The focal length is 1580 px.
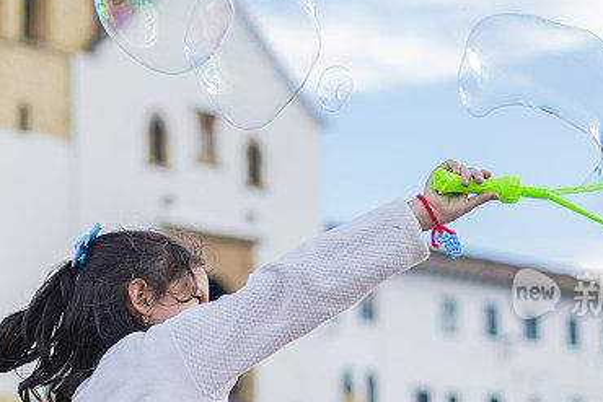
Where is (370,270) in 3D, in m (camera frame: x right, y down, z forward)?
(0.12, 0.12, 2.80)

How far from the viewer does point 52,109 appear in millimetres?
37783

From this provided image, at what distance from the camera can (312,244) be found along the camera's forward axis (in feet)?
9.36

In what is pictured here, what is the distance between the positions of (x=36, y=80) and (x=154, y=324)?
3513 centimetres

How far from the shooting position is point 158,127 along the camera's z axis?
40.3 metres

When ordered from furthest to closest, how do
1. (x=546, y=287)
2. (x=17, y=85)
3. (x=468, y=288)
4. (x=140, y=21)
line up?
(x=468, y=288), (x=17, y=85), (x=140, y=21), (x=546, y=287)

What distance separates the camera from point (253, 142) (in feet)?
141

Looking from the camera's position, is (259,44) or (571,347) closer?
(259,44)

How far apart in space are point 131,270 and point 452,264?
45116 mm

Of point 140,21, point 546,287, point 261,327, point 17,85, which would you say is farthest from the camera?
point 17,85

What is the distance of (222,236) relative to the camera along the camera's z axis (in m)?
41.2

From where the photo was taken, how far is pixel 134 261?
3.24 metres

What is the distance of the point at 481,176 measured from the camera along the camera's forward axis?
9.25ft

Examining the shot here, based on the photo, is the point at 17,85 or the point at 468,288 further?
the point at 468,288

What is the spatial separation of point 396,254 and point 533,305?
3.58 feet

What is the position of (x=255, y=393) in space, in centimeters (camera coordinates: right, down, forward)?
(-123, 511, 4183)

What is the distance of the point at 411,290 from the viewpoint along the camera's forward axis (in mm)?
49783

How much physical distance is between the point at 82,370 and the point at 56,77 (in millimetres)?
35427

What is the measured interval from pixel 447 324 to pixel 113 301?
4823cm

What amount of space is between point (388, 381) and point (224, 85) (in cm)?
4427

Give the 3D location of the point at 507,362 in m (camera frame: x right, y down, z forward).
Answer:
(6.87, 5.39, 52.91)

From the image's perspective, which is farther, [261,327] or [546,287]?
[546,287]

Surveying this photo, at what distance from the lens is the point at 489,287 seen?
52.5 meters
